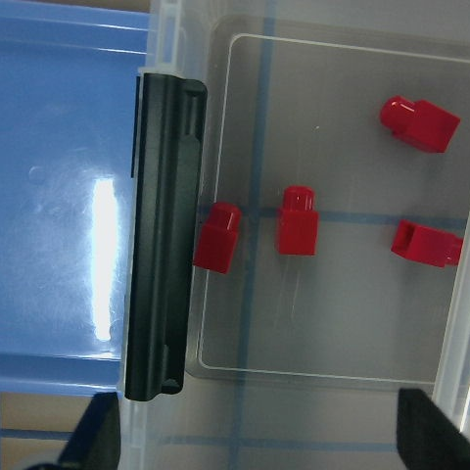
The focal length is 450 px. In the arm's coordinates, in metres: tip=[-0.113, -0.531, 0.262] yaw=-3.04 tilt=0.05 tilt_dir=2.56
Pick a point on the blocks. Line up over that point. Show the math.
Blocks: pixel (298, 221)
Going straight down, the gripper lands at: (225, 266)
Error right in the image ≈ 0.061 m
Error up in the image ≈ 0.036 m
Image right, in the arm's axes = (cos(yaw), sin(yaw)) = (cos(-3.04), sin(-3.04)) = (-0.995, -0.101)
Image up, in the arm's axes = (-sin(yaw), cos(yaw)) = (0.101, -0.995)
Move = error right * image right + error up * image up = 0.061 * (-0.995, -0.101) + 0.036 * (0.101, -0.995) = (-0.057, -0.042) m
Goal = tip + move = (-0.113, -0.531) + (-0.057, -0.042) = (-0.170, -0.573) m
Distance to move = sqrt((-0.057)^2 + (-0.042)^2) = 0.071 m
Lined up already (within 0.02 m)? 0.071 >= 0.02, so no
